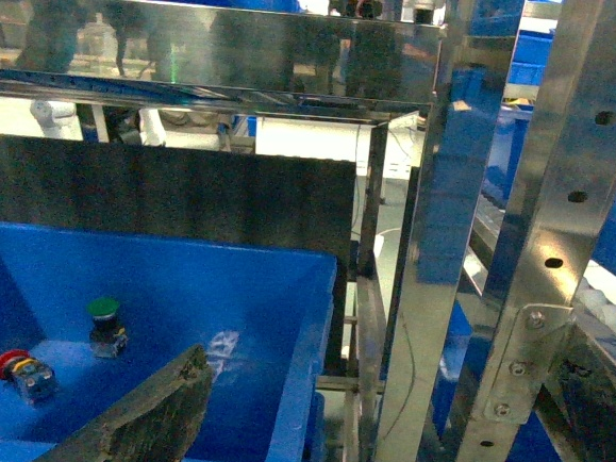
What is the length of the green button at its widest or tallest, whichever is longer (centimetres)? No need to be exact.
8 centimeters
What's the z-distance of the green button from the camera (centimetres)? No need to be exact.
54 centimeters
